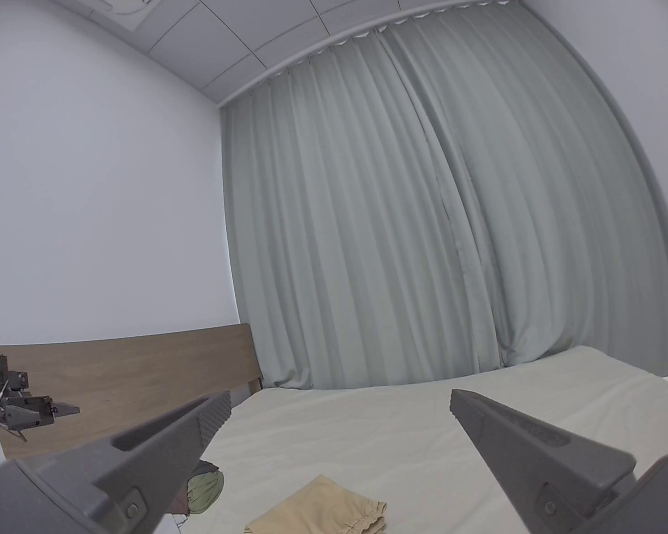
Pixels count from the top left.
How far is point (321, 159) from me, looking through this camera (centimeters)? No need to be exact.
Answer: Its depth is about 150 cm.
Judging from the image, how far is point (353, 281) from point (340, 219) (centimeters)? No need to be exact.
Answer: Around 39 cm, point to point.
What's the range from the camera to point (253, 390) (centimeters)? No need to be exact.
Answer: The camera is 146 cm from point (253, 390).
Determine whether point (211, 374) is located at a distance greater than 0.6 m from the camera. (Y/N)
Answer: Y.
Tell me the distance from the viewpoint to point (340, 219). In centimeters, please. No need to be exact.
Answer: Somewhere near 143 cm.
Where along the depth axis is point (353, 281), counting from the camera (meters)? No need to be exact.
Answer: Approximately 1.38 m.
